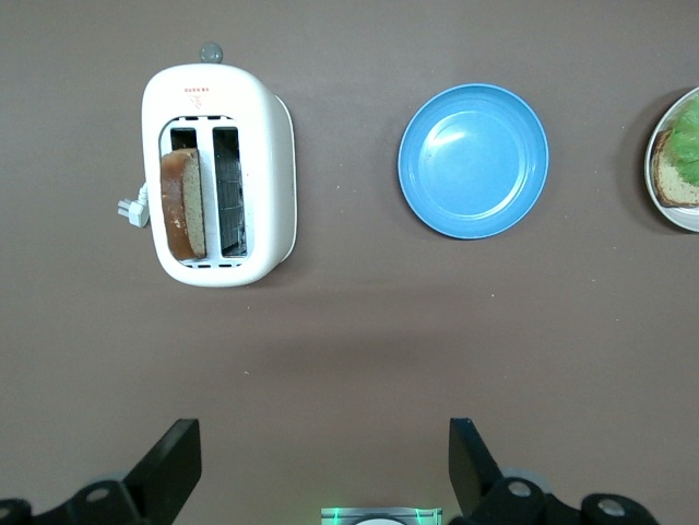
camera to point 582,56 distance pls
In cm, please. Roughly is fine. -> 55 centimeters
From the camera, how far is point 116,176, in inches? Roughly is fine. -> 23 inches
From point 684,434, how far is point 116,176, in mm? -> 932 millimeters
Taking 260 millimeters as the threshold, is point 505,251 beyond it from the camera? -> yep
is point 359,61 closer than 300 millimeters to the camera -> nope
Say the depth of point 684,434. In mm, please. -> 659 millimeters
